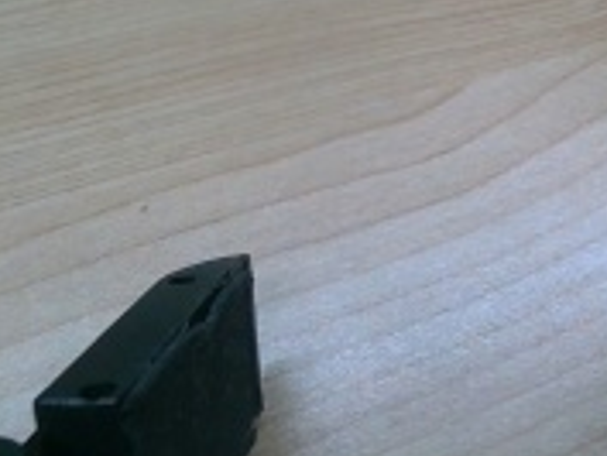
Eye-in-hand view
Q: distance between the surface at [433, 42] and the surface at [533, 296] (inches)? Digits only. 2.2
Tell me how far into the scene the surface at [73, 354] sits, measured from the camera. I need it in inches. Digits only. 4.5
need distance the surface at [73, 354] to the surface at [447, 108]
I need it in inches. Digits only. 2.9
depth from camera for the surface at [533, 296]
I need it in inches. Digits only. 4.4
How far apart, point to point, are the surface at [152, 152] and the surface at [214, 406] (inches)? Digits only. 2.6
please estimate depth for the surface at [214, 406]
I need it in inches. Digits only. 3.1
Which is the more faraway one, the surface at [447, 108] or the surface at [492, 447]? surface at [447, 108]
